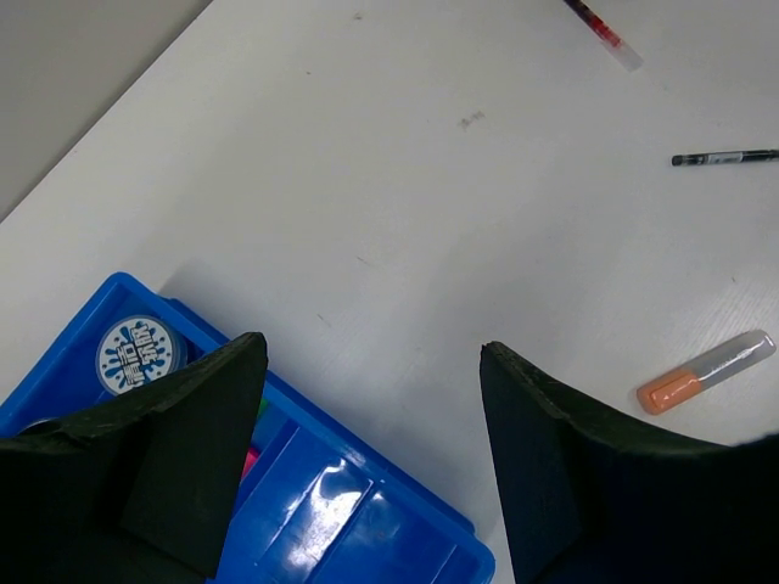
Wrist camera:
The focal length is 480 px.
How much is the width of the orange highlighter?
(A) 42 millimetres (B) 25 millimetres
Answer:
B
Work out how far the orange highlighter is from the camera's viewpoint.
(A) 270 millimetres (B) 397 millimetres (C) 184 millimetres
Answer:
B
